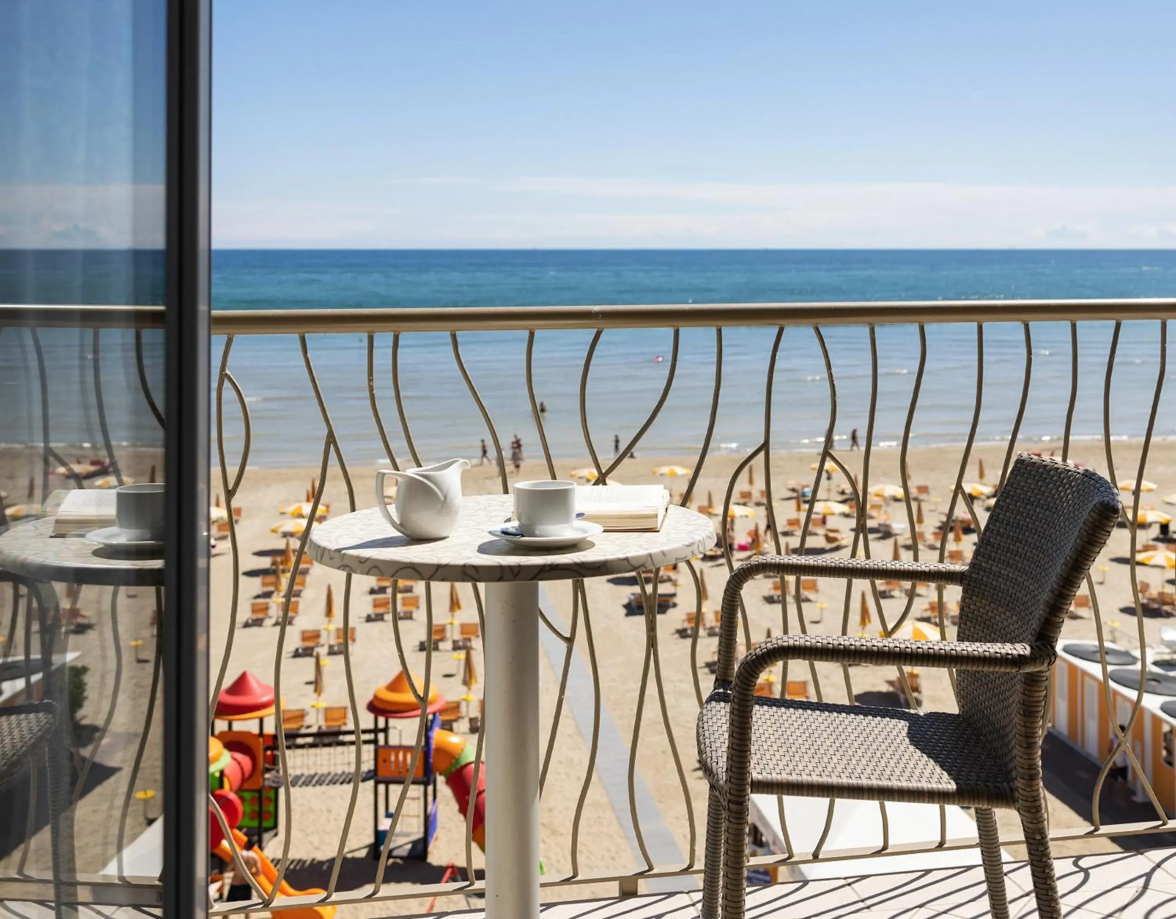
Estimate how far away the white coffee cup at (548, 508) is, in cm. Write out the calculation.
Edges: (514, 508), (575, 508)
Real span ~ 9.1 cm
Span in the image = 575 - 514 = 61 px
Focal length ~ 1040 px
Depth = focal length * real span / span in the image = 1040 * 9.1 / 61 = 155.1 cm
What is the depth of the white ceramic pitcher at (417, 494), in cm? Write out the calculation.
Edges: (376, 498), (462, 498)
Real span ~ 12.8 cm
Span in the image = 462 - 376 = 86 px
Depth = focal length * real span / span in the image = 1040 * 12.8 / 86 = 154.8 cm
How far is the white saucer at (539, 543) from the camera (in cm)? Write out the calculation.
Edges: (489, 533), (602, 529)
Real span ~ 16.4 cm
Span in the image = sqrt((602 - 489)**2 + (533 - 529)**2) = 113 px
Depth = focal length * real span / span in the image = 1040 * 16.4 / 113 = 150.9 cm
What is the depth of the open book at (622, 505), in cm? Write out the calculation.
Edges: (576, 505), (669, 505)
Real span ~ 15.1 cm
Span in the image = 669 - 576 = 93 px
Depth = focal length * real span / span in the image = 1040 * 15.1 / 93 = 168.9 cm
